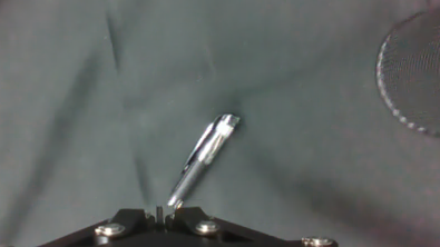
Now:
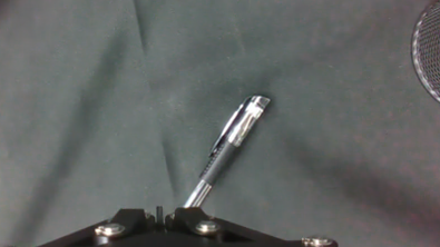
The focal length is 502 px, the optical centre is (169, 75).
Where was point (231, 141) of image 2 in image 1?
[201, 159]
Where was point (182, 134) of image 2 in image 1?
[154, 152]
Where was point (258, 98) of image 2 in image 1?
[229, 117]
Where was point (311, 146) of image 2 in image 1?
[279, 164]
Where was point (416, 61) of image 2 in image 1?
[379, 82]
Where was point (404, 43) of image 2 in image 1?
[369, 65]
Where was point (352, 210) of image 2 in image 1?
[318, 226]
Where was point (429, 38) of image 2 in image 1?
[391, 61]
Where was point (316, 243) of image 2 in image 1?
on the gripper
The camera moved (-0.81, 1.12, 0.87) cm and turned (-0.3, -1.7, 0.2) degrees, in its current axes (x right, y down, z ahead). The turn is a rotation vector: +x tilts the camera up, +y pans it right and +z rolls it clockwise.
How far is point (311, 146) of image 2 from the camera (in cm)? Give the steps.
In image 1: (279, 164)
Lens distortion: small
Without the rotation = (279, 164) rotated by (0.3, 1.7, -0.2) degrees = (295, 161)
Disparity in x = 295 − 311 = -16 px
Pixels from centre = 295 − 169 = 126 px
Depth = (focal length × move right − pixels from centre × move ahead) / disparity = (502 × (-0.81) − 126 × 0.87) / (-16) = (-406.62 − 109.62) / (-16) = -516.24 / (-16) = 32.3 cm
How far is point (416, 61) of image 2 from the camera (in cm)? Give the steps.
In image 1: (379, 82)
Lens distortion: small
Without the rotation = (379, 82) rotated by (0.3, 1.7, -0.2) degrees = (397, 79)
Disparity in x = 397 − 416 = -19 px
Pixels from centre = 397 − 169 = 228 px
Depth = (focal length × move right − pixels from centre × move ahead) / disparity = (502 × (-0.81) − 228 × 0.87) / (-19) = (-406.62 − 198.36) / (-19) = -604.98 / (-19) = 31.8 cm
